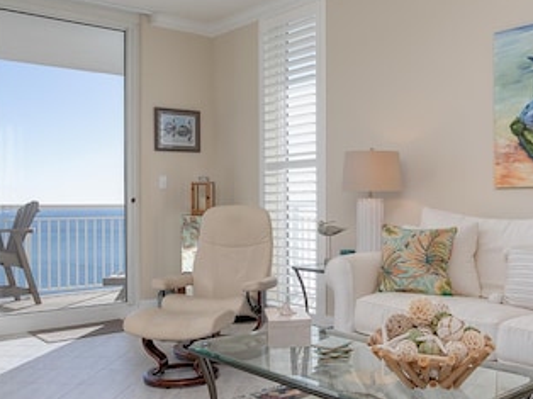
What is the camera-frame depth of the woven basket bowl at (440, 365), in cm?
174.8
